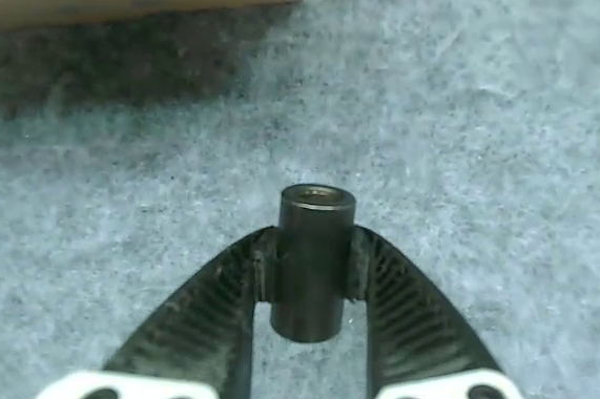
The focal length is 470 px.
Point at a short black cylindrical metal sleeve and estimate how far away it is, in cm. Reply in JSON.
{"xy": [317, 213], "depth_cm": 10.9}
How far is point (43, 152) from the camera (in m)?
0.159
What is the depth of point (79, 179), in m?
0.160
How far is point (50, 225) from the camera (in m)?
0.163
